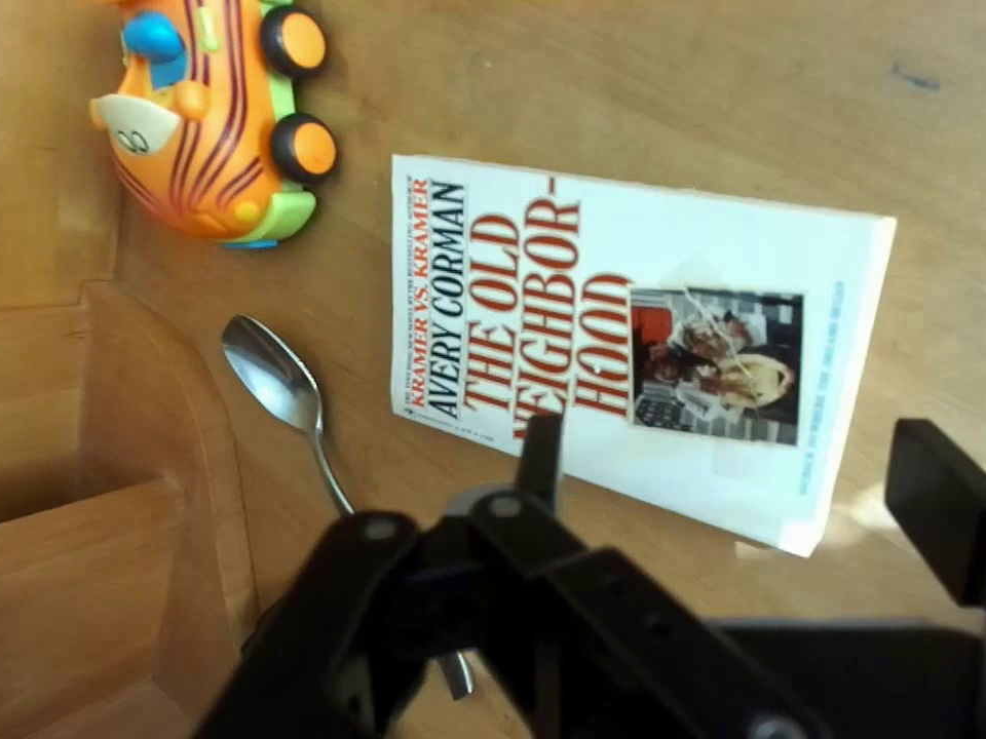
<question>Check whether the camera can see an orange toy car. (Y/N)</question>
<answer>Y.</answer>
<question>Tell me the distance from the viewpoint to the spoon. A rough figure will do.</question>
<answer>36 cm.</answer>
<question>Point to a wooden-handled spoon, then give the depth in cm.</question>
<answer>This photo doesn't show any wooden-handled spoon.</answer>
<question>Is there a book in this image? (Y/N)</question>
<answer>Y.</answer>
